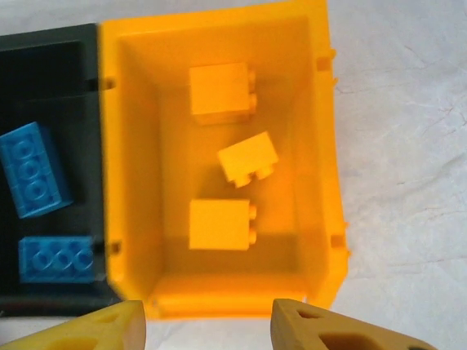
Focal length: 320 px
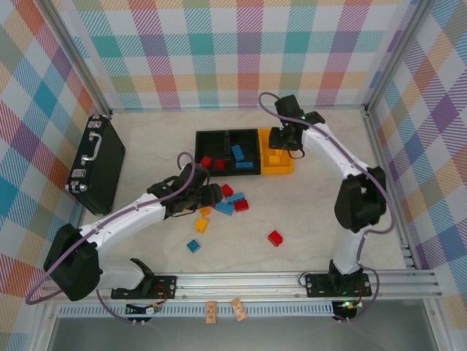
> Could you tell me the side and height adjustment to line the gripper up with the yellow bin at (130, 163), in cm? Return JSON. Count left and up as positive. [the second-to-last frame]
{"left_cm": 4.2, "up_cm": 0.9}
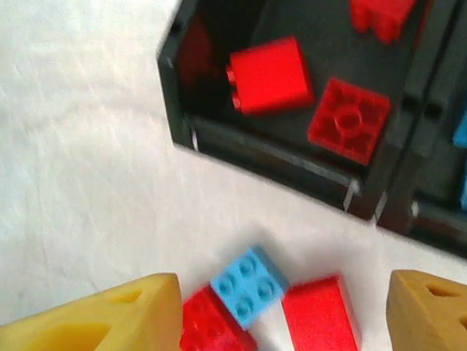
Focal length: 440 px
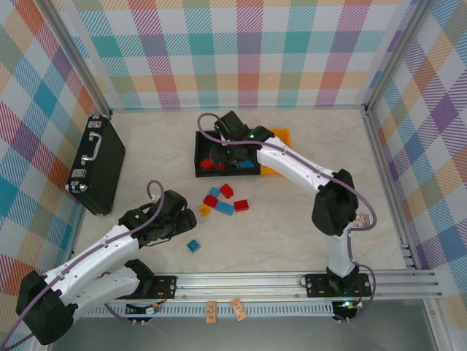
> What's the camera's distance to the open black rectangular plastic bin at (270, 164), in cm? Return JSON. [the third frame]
{"result_cm": 22.9}
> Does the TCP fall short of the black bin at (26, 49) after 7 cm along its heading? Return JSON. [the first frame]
{"result": true}
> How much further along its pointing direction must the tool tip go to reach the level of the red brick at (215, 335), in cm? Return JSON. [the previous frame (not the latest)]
{"result_cm": 10.1}
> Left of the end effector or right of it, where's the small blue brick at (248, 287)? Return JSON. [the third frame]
{"result": "left"}
